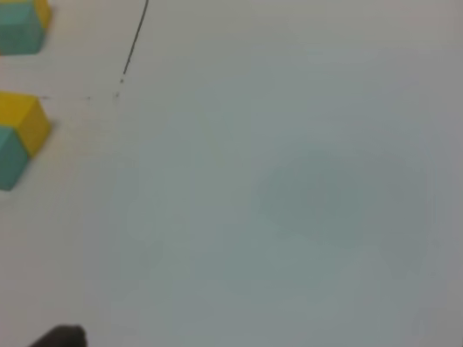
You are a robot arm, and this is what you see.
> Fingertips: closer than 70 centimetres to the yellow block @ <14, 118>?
Yes
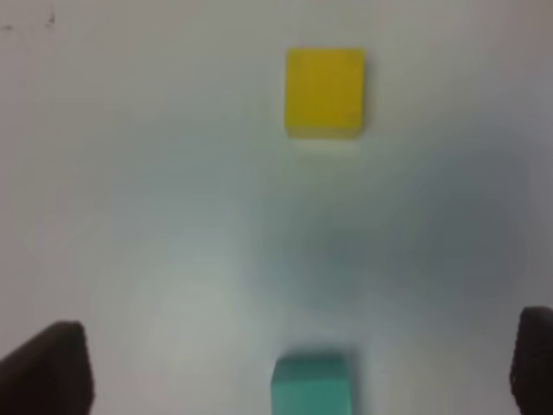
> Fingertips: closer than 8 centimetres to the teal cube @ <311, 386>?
No
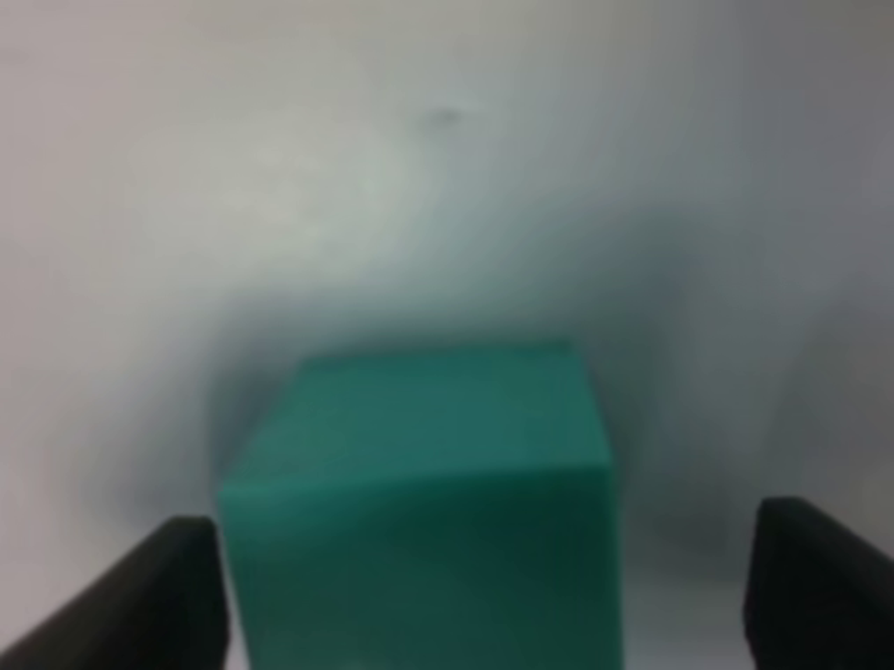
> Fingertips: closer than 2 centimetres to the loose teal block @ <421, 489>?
No
